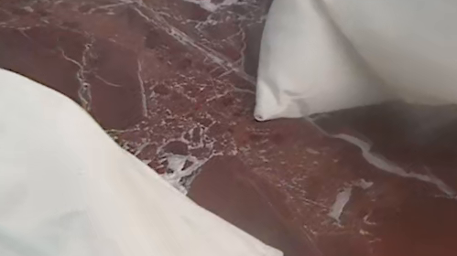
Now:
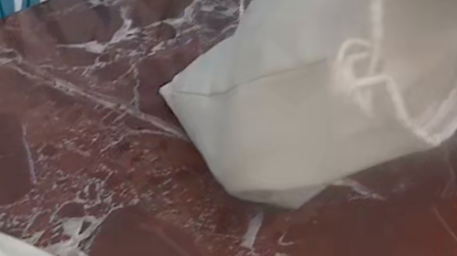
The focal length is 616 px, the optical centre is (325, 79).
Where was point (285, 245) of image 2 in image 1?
[369, 224]
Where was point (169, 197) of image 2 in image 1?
[265, 156]
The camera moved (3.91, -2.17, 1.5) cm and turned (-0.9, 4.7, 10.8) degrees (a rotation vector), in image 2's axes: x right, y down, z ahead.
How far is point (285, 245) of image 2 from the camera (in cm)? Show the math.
Same point in image 1: (369, 224)
Lens distortion: small, but non-square pixels can throw off triangulation
Depth by eye ≈ 41.6 cm
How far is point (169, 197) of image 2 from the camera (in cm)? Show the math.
Same point in image 1: (265, 156)
Lens distortion: small, but non-square pixels can throw off triangulation
Depth by eye ≈ 43.7 cm
